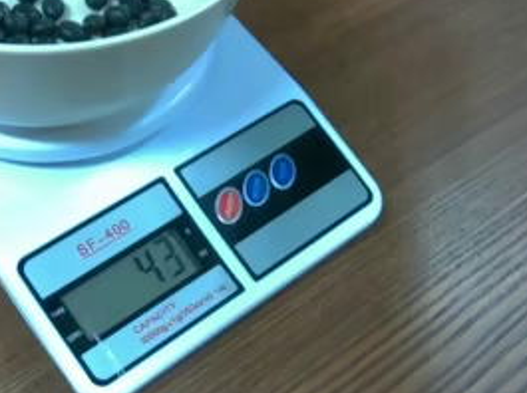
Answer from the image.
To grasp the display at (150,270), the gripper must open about 2 centimeters.
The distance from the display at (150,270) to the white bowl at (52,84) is 8 centimeters.
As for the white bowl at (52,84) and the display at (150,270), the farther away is the display.
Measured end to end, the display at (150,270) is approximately 5 centimeters.
